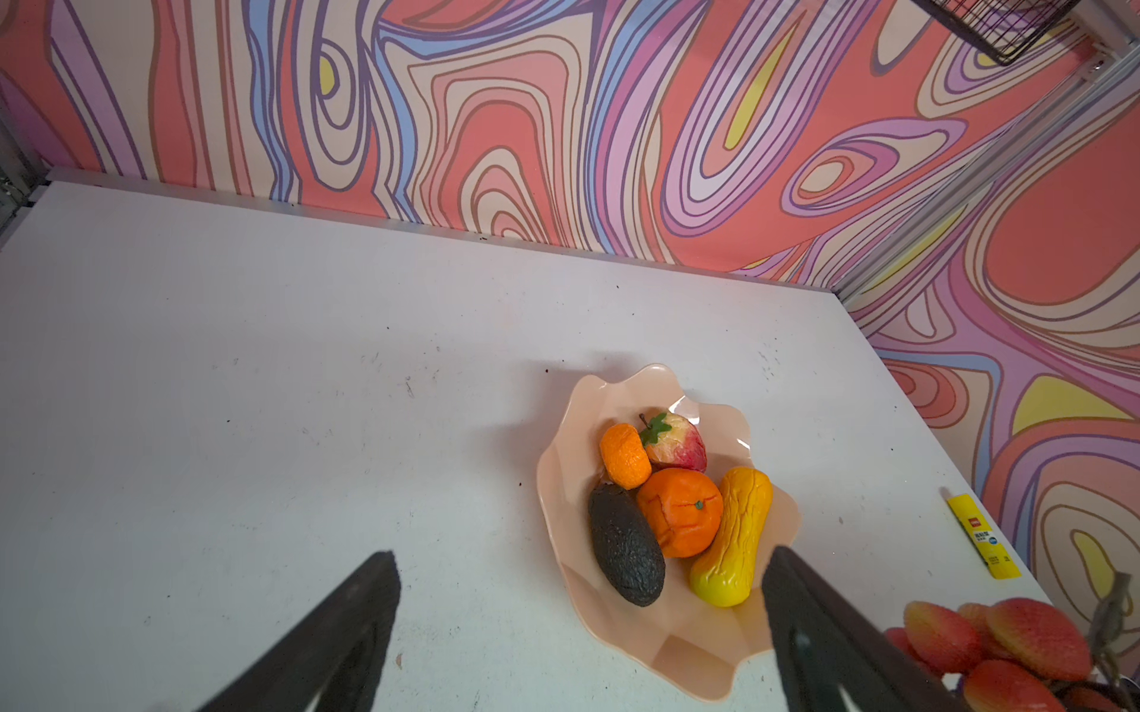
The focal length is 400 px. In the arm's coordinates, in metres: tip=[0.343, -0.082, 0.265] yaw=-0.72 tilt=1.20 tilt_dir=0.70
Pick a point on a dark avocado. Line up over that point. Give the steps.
Dark avocado: pixel (627, 552)
Going straight down, the gripper lands at: (438, 668)
Error right in the picture ≈ 0.123 m
Error up in the picture ≈ 0.065 m
Picture right, in the arm's axes = (cos(yaw), sin(yaw)) = (cos(-0.72), sin(-0.72)) = (0.752, -0.659)
Picture up, in the arm's axes = (-sin(yaw), cos(yaw)) = (0.659, 0.752)
Move = error right × picture right + error up × picture up = 0.123 × (0.752, -0.659) + 0.065 × (0.659, 0.752) = (0.135, -0.032) m
Goal = tip + move = (0.343, -0.082) + (0.135, -0.032) = (0.478, -0.114) m
Length of the move = √(0.135² + (-0.032)²) = 0.139 m
Lined up before moving (within 0.02 m)? 0.139 ≥ 0.02, so no
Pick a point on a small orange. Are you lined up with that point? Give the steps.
Small orange: pixel (623, 453)
Going straight down, the gripper lands at: (438, 668)
Error right in the picture ≈ 0.126 m
Error up in the picture ≈ 0.143 m
Picture right, in the arm's axes = (cos(yaw), sin(yaw)) = (cos(-0.72), sin(-0.72)) = (0.752, -0.659)
Picture up, in the arm's axes = (-sin(yaw), cos(yaw)) = (0.659, 0.752)
Move = error right × picture right + error up × picture up = 0.126 × (0.752, -0.659) + 0.143 × (0.659, 0.752) = (0.189, 0.025) m
Goal = tip + move = (0.343, -0.082) + (0.189, 0.025) = (0.532, -0.057) m
Length of the move = √(0.189² + 0.025²) = 0.191 m
Lined up (within 0.02 m)? 0.191 ≥ 0.02, so no
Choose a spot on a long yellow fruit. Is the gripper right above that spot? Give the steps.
Long yellow fruit: pixel (722, 574)
Going straight down, the gripper lands at: (438, 668)
Error right in the picture ≈ 0.206 m
Error up in the picture ≈ 0.056 m
Picture right, in the arm's axes = (cos(yaw), sin(yaw)) = (cos(-0.72), sin(-0.72)) = (0.752, -0.659)
Picture up, in the arm's axes = (-sin(yaw), cos(yaw)) = (0.659, 0.752)
Move = error right × picture right + error up × picture up = 0.206 × (0.752, -0.659) + 0.056 × (0.659, 0.752) = (0.192, -0.094) m
Goal = tip + move = (0.343, -0.082) + (0.192, -0.094) = (0.535, -0.176) m
Length of the move = √(0.192² + (-0.094)²) = 0.214 m
Lined up (within 0.02 m)? 0.214 ≥ 0.02, so no
